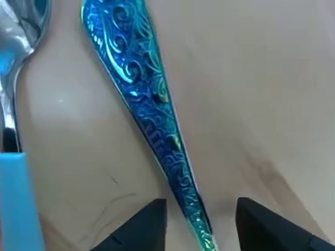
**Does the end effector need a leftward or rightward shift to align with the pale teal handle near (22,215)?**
left

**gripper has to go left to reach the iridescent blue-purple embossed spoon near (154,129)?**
yes

